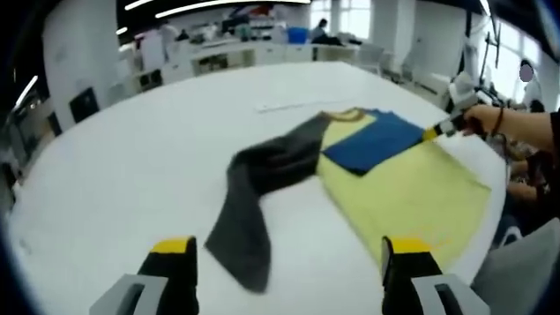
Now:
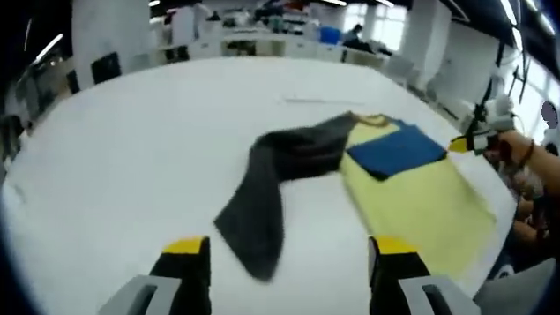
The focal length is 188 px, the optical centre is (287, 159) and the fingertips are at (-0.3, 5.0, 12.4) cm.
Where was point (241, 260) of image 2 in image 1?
[234, 275]
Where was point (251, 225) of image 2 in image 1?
[238, 242]
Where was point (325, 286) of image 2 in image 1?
[318, 288]
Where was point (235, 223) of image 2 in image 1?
[223, 243]
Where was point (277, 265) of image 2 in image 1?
[269, 275]
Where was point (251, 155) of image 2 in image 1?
[229, 175]
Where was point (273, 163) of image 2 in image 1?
[250, 179]
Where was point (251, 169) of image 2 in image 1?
[230, 190]
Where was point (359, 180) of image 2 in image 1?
[338, 180]
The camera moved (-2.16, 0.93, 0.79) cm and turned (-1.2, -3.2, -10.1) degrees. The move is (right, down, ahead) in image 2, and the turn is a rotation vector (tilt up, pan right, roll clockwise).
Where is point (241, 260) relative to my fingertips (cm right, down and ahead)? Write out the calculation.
Match in image 1: (234, 275)
Lens distortion: too large to triangulate
Depth by eye ≈ 17.0 cm
Right of the camera ≈ -4.7 cm
Down from the camera ≈ 10.4 cm
From the fingertips = (right, down, depth) − fingertips = (-4.7, 10.4, 17.0) − (-0.3, 5.0, 12.4) = (-4.4, 5.4, 4.6) cm
Between the fingers? no
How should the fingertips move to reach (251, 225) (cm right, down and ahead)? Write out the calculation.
Match in image 1: (238, 242)
Lens distortion: too large to triangulate
Depth by eye ≈ 19.6 cm
Right of the camera ≈ -3.9 cm
Down from the camera ≈ 7.3 cm
From the fingertips = (right, down, depth) − fingertips = (-3.9, 7.3, 19.6) − (-0.3, 5.0, 12.4) = (-3.6, 2.3, 7.2) cm
Between the fingers? no
